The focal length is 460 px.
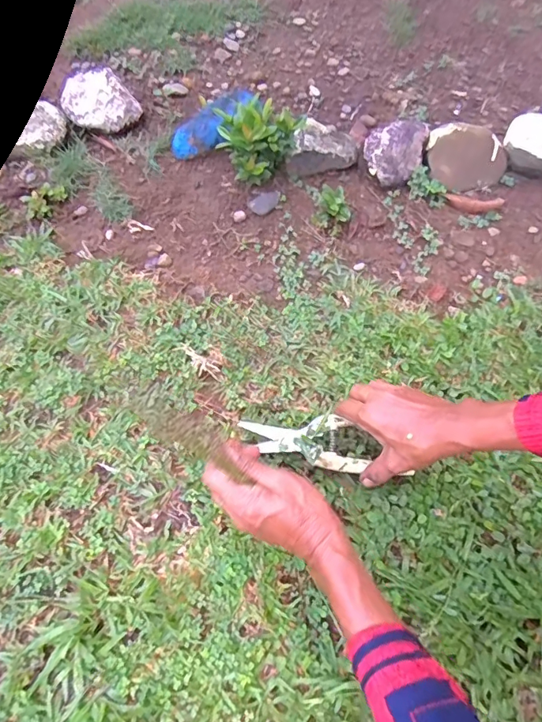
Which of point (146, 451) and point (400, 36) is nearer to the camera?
point (146, 451)

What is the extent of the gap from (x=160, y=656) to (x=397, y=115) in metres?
0.900

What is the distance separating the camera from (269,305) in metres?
0.633

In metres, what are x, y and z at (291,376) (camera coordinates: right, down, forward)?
(0.025, 0.019, 0.564)

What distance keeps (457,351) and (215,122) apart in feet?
1.717

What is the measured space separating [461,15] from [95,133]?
0.842 m

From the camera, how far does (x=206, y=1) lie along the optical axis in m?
1.020

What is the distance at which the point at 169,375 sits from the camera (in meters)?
0.562

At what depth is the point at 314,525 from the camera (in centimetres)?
36.7

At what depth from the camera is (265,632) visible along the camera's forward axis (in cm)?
43.1

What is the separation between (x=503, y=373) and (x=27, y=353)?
59.1 centimetres

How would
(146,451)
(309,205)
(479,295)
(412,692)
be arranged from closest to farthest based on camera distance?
(412,692)
(146,451)
(479,295)
(309,205)

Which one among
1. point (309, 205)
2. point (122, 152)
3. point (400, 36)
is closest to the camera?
point (309, 205)

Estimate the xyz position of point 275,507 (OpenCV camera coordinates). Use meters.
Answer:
(0.003, 0.116, 0.366)

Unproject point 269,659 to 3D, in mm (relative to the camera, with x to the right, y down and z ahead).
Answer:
(-2, 276, 426)

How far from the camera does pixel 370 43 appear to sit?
951 millimetres

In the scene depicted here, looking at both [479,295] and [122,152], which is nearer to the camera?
[479,295]

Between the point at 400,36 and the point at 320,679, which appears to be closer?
the point at 320,679

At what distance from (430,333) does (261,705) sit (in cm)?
44.1

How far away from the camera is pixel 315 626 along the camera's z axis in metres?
0.441

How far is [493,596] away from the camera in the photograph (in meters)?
0.440

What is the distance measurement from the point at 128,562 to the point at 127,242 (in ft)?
1.462

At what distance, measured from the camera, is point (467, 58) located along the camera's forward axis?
3.038 feet
